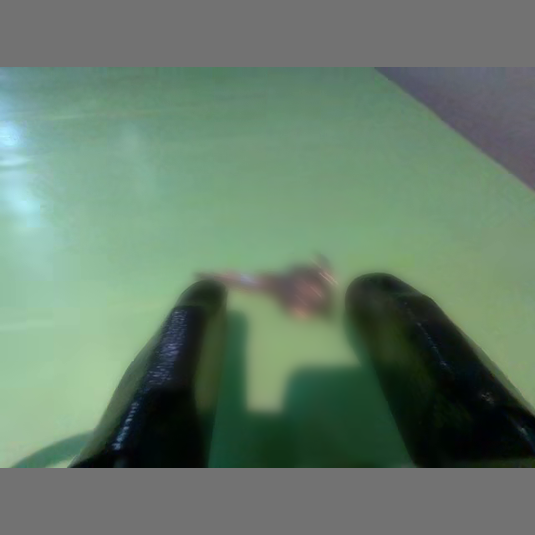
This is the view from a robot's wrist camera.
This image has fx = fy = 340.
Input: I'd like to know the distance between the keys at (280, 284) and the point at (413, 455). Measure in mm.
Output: 76 mm
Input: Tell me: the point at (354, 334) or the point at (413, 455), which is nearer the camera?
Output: the point at (413, 455)
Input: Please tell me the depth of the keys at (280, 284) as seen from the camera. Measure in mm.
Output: 135 mm
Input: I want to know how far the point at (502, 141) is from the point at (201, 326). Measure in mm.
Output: 249 mm
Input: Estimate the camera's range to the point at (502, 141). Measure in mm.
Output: 224 mm
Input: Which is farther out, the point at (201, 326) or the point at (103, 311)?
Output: the point at (103, 311)
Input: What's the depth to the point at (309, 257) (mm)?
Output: 145 mm
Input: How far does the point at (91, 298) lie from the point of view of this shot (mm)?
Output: 129 mm
